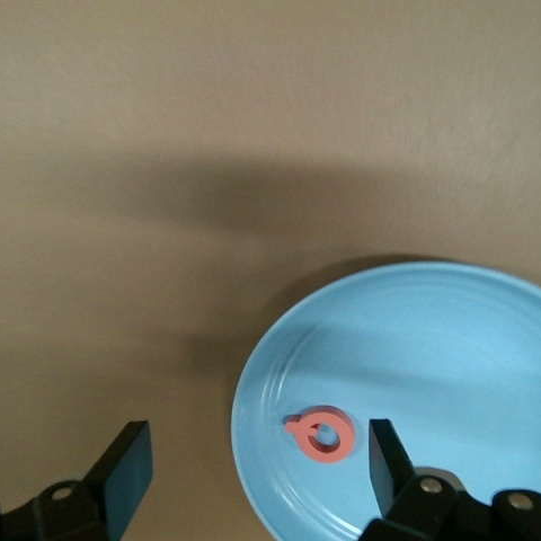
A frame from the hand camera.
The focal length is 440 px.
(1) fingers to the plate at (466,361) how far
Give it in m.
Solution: 0.117m
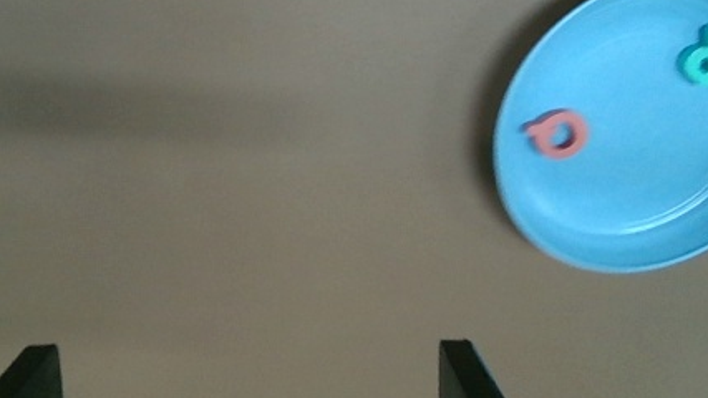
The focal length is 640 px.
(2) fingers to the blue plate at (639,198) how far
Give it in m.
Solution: 0.356m
